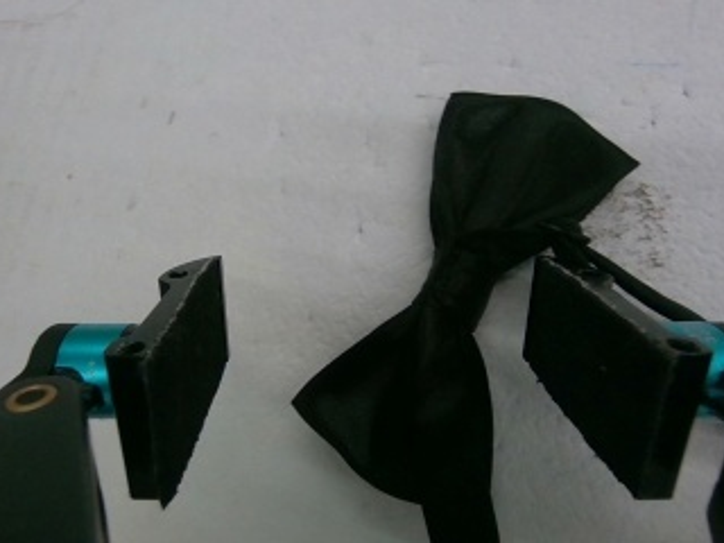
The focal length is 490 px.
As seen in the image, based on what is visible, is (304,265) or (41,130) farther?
(41,130)

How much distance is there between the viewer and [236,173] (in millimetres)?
151

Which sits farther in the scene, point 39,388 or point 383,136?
point 383,136

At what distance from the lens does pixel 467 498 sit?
0.110m

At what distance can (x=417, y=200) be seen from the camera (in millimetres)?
134

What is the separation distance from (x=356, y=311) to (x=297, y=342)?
0.73 inches

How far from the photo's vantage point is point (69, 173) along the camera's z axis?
0.169 metres

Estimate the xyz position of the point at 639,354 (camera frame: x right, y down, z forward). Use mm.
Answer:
(38, 11, 70)

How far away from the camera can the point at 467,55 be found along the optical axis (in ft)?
0.462

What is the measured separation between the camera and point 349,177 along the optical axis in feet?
0.461

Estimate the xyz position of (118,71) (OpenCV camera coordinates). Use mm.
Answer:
(-90, -74, 174)

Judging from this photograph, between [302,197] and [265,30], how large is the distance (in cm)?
6.3

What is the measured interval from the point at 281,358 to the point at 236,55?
0.102 meters

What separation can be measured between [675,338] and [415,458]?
0.061 meters

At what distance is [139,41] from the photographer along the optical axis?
17.5 cm

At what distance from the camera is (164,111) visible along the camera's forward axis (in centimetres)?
16.4

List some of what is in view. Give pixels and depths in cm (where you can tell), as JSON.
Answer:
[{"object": "white mat", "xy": [186, 136], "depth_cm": 15.9}, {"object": "bow tie", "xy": [462, 329]}]

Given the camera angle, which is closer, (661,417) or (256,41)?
(661,417)
